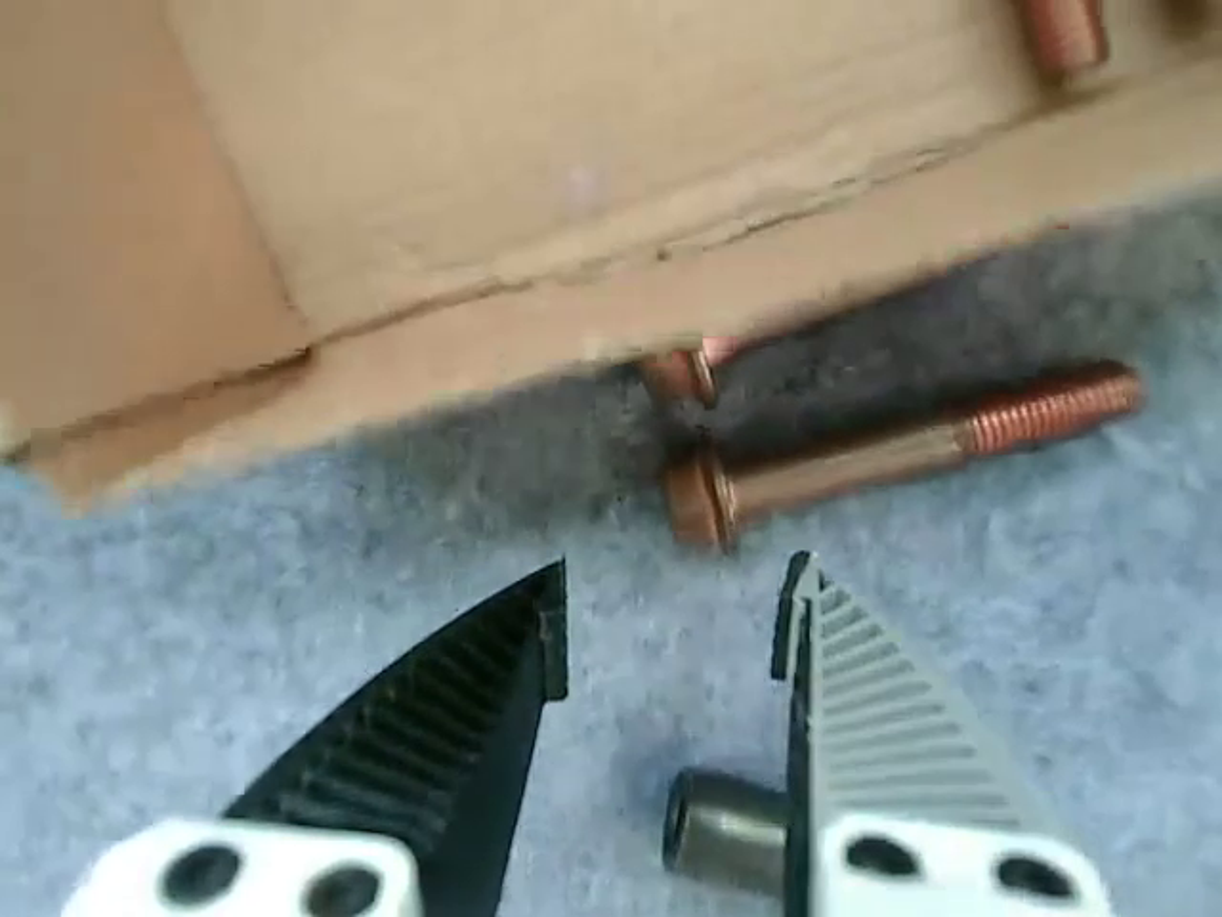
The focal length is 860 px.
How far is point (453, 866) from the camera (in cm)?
8.2
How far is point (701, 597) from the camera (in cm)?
13.9
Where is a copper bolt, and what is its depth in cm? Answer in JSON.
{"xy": [715, 501], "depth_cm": 12.3}
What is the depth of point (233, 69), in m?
0.12
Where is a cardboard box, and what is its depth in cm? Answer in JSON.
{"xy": [298, 224], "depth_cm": 12.6}
